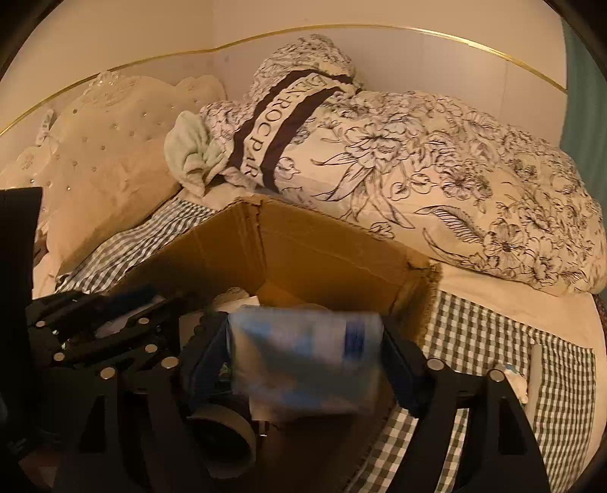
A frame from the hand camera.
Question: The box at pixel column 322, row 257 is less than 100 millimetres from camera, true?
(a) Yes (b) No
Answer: b

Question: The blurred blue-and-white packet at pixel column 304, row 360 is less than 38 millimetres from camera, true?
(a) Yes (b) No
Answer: b

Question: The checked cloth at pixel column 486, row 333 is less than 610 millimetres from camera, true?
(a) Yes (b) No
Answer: a

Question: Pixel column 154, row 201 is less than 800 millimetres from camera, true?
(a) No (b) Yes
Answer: b

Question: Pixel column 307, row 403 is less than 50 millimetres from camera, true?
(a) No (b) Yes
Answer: a

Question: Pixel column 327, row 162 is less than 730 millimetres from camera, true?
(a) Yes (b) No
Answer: a

